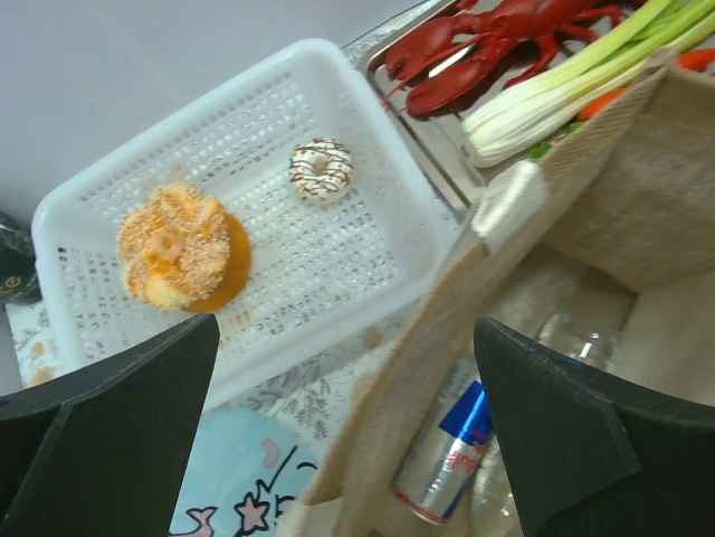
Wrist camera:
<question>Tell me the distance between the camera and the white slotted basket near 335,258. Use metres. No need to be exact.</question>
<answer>0.46 m.</answer>
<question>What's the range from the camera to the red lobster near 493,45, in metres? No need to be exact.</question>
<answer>0.44 m.</answer>
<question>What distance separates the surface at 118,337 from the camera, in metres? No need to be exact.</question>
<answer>0.43 m.</answer>
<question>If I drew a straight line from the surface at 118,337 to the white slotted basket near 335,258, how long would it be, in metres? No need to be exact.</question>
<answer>0.23 m.</answer>
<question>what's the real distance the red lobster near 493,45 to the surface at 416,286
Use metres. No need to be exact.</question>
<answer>0.26 m.</answer>
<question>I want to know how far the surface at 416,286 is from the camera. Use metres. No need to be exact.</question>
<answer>0.42 m.</answer>
